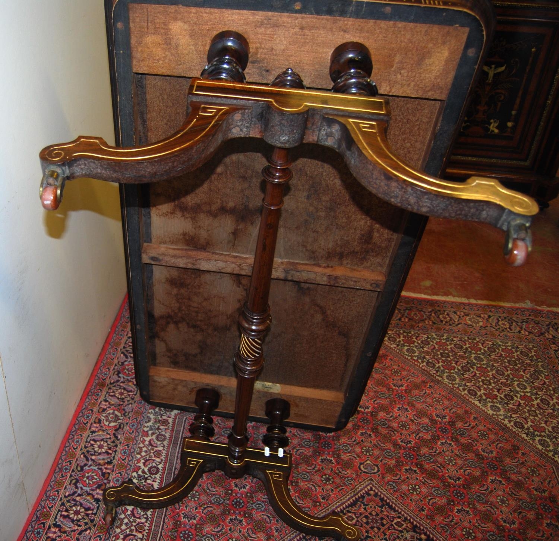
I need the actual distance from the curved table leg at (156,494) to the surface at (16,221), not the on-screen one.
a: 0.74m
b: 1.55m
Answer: a: 0.74m
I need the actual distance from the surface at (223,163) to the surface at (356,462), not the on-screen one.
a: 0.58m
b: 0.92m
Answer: b: 0.92m
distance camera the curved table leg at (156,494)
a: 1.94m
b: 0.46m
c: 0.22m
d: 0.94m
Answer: a: 1.94m
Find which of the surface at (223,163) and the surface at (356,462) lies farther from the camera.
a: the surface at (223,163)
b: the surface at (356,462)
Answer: b: the surface at (356,462)
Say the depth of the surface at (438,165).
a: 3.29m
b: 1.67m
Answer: b: 1.67m
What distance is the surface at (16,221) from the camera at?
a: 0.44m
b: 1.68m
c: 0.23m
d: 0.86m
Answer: b: 1.68m
